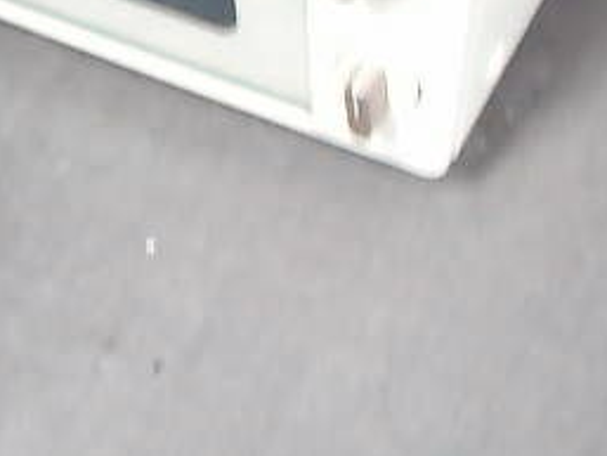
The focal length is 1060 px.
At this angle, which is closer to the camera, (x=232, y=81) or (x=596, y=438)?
(x=596, y=438)

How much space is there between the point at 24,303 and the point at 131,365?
0.06 m

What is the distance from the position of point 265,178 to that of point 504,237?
115 mm

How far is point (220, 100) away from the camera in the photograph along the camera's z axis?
542mm

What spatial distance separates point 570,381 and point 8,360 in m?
0.25

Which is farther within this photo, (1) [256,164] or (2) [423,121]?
(1) [256,164]

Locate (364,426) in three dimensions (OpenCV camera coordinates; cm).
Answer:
(2.6, 8.4, 44.9)

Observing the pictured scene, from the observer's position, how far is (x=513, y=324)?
1.549 ft

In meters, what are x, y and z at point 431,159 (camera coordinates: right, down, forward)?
(0.055, -0.029, 0.474)

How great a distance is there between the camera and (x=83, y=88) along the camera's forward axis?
21.65 inches

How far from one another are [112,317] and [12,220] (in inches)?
2.96

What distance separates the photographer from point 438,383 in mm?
458

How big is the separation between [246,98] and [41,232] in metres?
0.12

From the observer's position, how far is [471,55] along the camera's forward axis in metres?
0.43

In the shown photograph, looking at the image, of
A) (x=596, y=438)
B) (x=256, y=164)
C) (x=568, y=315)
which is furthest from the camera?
(x=256, y=164)

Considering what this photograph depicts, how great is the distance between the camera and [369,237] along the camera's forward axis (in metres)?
0.50

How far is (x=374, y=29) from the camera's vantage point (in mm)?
417

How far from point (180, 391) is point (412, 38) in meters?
0.17

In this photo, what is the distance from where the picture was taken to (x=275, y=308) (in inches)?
18.88

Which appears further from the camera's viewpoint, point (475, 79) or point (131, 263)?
point (131, 263)

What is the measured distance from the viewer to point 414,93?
0.44 metres

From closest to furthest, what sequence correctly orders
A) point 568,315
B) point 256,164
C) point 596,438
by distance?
point 596,438, point 568,315, point 256,164

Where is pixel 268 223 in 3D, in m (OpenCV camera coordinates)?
(-0.017, -0.002, 0.504)
